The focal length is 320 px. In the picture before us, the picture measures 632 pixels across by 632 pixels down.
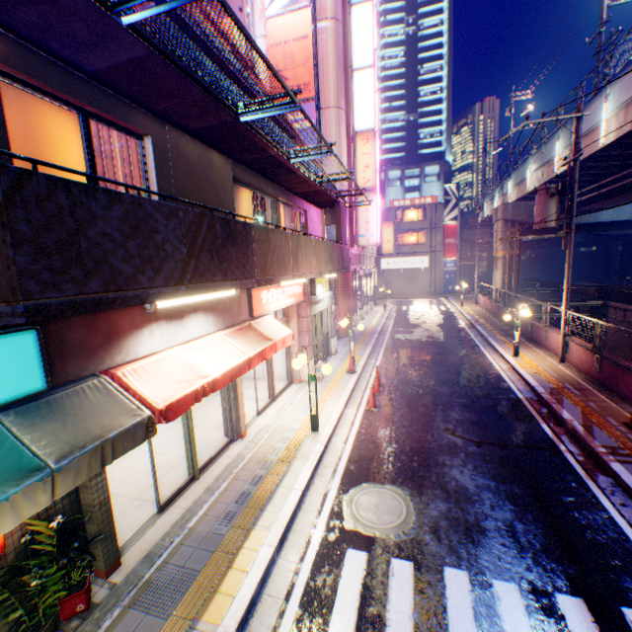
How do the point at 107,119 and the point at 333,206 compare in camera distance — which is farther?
the point at 333,206

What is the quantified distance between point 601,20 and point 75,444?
25.4m

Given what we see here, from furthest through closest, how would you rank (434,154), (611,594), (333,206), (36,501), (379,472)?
(434,154) → (333,206) → (379,472) → (611,594) → (36,501)

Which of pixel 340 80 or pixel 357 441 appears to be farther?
pixel 340 80

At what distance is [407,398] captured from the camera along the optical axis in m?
11.1

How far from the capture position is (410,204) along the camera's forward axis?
41.0m

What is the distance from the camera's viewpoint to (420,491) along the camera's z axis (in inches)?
260

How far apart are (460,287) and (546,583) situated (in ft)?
170

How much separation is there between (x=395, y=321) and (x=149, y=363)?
22.9m

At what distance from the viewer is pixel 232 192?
7898mm

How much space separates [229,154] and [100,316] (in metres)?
5.17

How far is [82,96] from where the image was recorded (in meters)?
4.31

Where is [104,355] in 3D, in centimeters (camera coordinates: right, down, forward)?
(-291, 54, 435)

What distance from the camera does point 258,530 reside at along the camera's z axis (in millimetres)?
5539

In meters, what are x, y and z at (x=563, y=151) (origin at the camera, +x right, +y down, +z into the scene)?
(14.32, -9.52, 18.30)

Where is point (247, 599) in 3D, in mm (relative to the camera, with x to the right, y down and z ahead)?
(-954, 3945, 4391)

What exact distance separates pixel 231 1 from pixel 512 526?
27436mm

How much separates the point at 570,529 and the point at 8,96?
34.6 feet

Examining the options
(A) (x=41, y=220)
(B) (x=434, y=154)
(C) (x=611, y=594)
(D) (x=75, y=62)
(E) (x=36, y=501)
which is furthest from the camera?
(B) (x=434, y=154)

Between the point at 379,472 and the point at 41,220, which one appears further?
the point at 379,472

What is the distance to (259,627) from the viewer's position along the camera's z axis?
13.8 ft

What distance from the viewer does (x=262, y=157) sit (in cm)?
791

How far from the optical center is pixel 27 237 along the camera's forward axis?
2.55m
